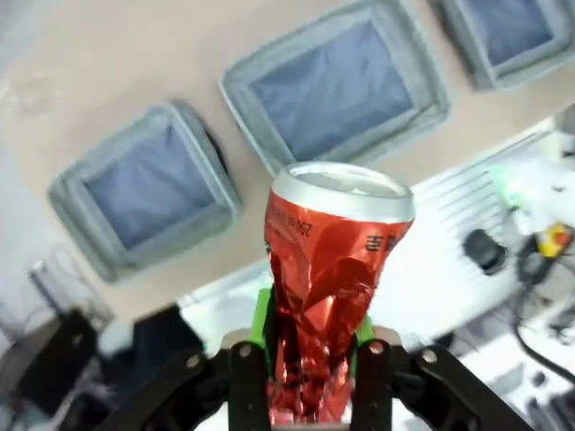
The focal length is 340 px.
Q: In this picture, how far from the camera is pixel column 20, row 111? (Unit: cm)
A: 48.9 centimeters.
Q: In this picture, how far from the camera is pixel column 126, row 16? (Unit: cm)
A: 44.6 centimeters.
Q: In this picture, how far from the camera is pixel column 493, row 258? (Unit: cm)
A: 69.6 centimeters.
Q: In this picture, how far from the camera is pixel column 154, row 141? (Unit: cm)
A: 51.8 centimeters.
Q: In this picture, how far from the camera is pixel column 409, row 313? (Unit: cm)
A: 83.5 centimeters.
